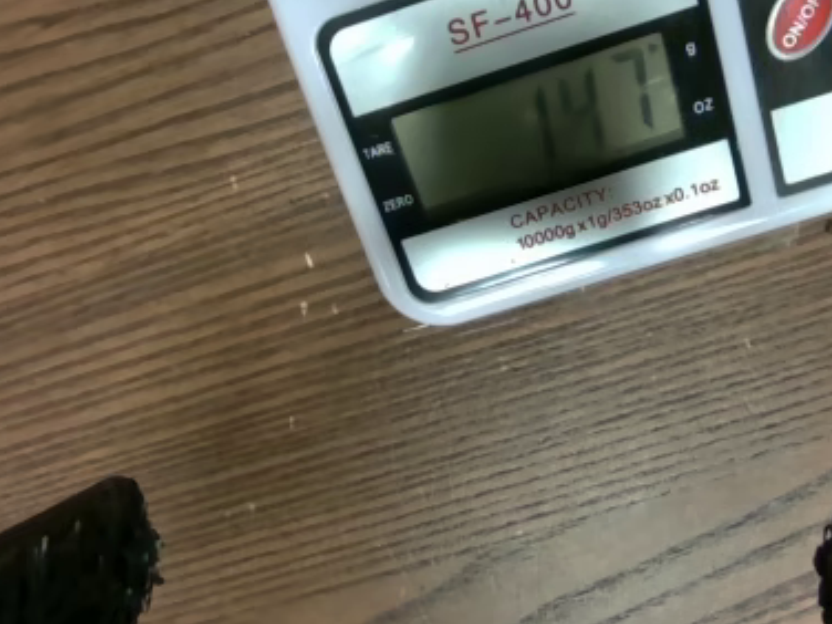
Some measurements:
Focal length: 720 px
Compared with the jaws, the scale at x=638, y=63 is off to the right.
The scale at x=638, y=63 lies ahead of the gripper tips, along the gripper axis, by 0.063 m.
For pointing at the scale at x=638, y=63, the required shift in the wrist image is up.
